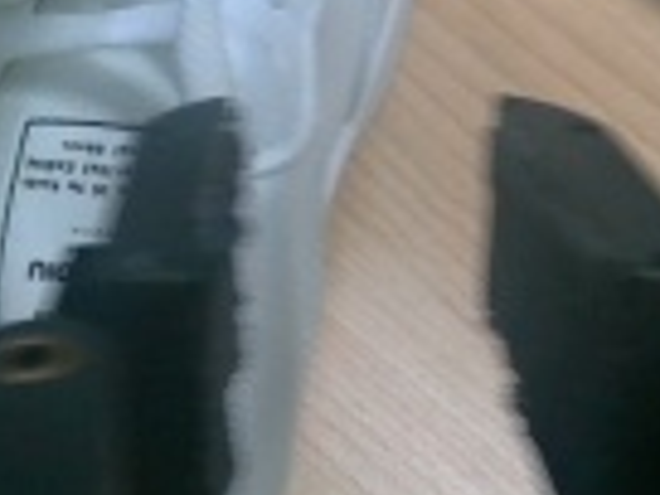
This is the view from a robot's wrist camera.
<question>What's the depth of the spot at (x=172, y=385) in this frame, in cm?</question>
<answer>7.6</answer>
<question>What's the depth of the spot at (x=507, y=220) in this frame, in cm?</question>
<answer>9.5</answer>
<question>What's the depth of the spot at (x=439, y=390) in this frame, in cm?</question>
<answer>22.4</answer>
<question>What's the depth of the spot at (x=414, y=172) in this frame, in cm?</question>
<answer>24.8</answer>
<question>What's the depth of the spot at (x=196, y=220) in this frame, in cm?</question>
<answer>8.2</answer>
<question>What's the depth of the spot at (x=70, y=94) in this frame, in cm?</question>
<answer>15.8</answer>
